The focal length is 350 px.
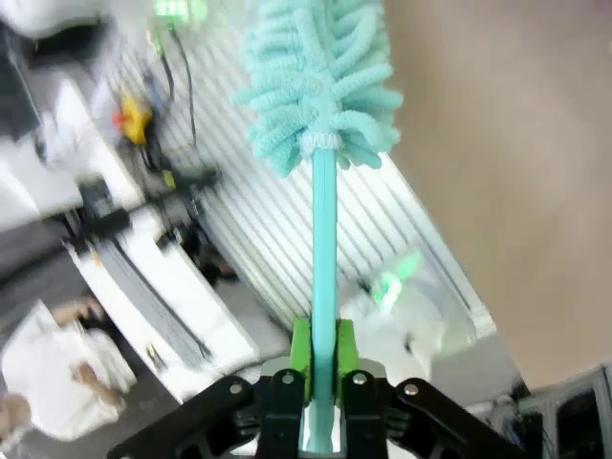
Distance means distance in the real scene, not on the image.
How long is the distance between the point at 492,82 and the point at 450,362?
4.276 ft

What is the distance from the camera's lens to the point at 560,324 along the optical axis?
36.5cm

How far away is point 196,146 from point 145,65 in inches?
7.79

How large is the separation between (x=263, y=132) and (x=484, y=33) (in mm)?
315

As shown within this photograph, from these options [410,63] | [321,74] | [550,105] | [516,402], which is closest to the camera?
[321,74]

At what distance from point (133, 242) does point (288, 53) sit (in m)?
0.747

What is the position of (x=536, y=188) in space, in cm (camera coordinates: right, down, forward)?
(26.8, -5.7, 32.6)

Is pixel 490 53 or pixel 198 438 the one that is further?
pixel 490 53

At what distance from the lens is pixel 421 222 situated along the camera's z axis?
0.541 meters

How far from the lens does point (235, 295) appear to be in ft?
2.496

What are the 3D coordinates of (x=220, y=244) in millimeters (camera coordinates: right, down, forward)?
(-166, 10, 735)

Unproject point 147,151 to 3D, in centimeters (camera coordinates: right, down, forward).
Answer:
(-32.1, -18.8, 68.7)

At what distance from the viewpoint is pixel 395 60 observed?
1.158ft

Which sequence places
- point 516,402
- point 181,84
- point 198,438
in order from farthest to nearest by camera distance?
point 516,402 → point 181,84 → point 198,438

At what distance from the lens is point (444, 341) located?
512 mm

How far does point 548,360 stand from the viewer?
0.390 m

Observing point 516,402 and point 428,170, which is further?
point 516,402

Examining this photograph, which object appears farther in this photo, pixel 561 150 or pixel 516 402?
pixel 516 402

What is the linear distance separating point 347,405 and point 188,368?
882 millimetres

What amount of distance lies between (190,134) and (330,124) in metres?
0.590

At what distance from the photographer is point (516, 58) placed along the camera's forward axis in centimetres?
27.9

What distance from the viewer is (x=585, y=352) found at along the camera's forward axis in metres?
0.353

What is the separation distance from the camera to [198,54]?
52.8 centimetres
